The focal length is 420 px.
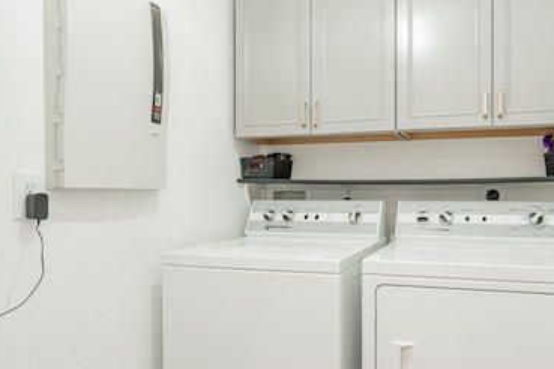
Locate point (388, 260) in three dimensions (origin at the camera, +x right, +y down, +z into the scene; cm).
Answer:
(39, 27, 142)

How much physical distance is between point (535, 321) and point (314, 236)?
1114 millimetres

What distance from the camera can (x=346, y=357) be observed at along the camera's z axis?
143 cm

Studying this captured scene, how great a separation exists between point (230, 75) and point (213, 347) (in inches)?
54.3

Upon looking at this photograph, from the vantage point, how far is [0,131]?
1.30 meters

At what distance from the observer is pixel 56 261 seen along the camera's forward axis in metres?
1.43

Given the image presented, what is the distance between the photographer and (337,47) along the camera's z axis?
2.07 m

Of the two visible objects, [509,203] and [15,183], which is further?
[509,203]

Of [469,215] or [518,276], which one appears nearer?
[518,276]

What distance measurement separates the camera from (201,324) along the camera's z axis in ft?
5.30

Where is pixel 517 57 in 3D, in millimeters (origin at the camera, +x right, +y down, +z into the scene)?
(1050, -558, 1708)

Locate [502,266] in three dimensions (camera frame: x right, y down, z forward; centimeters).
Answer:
(71, 26, 123)

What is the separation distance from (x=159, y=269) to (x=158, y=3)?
1.08 metres

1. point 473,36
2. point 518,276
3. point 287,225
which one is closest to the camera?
point 518,276

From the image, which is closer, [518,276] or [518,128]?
[518,276]

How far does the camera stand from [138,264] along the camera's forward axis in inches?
68.0

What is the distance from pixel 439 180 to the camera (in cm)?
199

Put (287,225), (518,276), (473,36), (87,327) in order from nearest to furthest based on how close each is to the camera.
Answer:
(518,276) → (87,327) → (473,36) → (287,225)

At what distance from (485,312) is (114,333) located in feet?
4.20

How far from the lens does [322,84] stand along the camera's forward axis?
6.92ft

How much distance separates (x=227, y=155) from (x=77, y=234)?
37.4 inches

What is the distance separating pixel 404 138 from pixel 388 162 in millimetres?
171

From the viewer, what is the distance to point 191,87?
80.1 inches
